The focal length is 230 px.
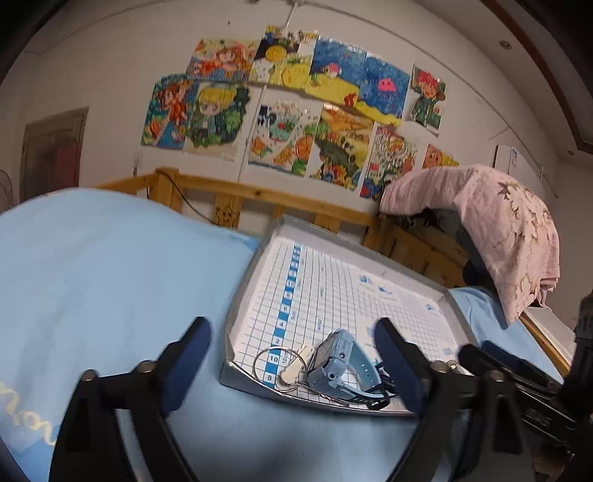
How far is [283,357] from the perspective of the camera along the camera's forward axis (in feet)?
0.605

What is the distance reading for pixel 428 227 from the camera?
2.554 feet

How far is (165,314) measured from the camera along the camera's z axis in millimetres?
157

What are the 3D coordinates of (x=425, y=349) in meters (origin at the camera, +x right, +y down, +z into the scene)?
(0.178, 0.122, 0.252)

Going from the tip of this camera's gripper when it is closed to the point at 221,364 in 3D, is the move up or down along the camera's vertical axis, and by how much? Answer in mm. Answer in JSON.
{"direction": "down", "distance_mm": 49}

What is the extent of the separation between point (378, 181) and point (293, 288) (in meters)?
0.954

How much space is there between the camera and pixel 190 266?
203 mm

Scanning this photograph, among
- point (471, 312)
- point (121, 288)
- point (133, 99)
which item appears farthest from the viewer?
point (133, 99)

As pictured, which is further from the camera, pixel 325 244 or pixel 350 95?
pixel 350 95

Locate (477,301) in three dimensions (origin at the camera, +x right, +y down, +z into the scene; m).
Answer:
(0.406, 0.095, 0.375)

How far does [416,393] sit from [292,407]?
0.122 meters

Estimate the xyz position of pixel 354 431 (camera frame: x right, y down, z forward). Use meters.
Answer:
(0.052, 0.146, 0.147)

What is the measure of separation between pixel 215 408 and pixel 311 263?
224 mm

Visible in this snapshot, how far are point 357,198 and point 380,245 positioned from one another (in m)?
0.254

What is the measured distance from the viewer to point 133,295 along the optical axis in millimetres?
147

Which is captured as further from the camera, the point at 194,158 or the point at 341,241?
the point at 194,158

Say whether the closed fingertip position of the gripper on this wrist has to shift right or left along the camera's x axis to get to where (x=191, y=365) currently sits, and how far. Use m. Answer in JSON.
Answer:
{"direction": "left", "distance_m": 0.042}

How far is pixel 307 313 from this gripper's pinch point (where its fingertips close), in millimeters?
107

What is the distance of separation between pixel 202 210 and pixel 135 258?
86.9 cm

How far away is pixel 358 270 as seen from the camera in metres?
0.348

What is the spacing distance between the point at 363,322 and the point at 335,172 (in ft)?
2.863

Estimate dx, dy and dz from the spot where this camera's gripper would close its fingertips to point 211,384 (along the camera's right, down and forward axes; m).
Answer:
(-0.061, 0.059, 0.013)

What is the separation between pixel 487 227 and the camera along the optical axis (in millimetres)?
417

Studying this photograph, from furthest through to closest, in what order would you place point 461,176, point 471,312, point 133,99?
point 133,99, point 461,176, point 471,312

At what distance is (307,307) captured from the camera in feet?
0.786

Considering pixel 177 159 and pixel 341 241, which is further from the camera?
pixel 177 159

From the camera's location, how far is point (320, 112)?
0.856 meters
